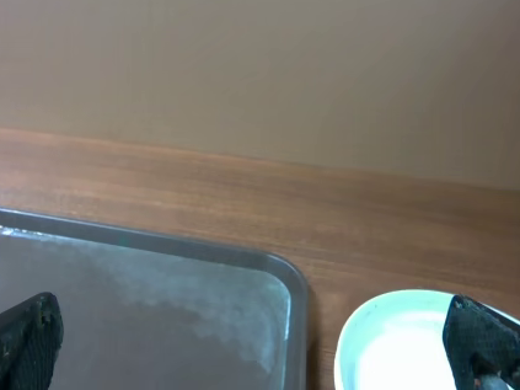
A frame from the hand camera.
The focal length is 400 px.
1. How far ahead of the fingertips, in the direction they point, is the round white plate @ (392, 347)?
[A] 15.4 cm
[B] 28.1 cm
[A]
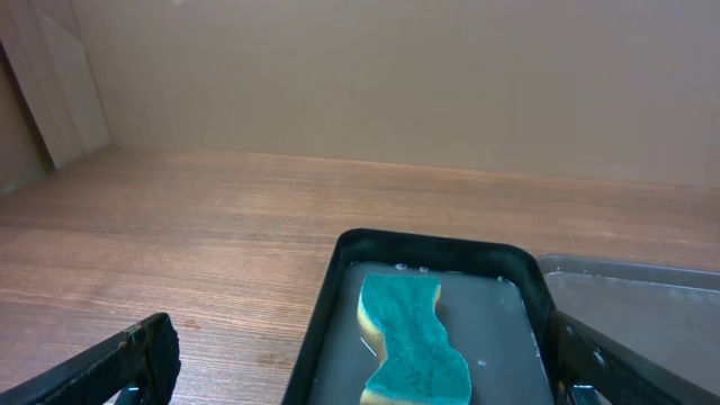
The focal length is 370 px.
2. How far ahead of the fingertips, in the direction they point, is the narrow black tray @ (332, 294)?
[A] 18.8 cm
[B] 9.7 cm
[A]
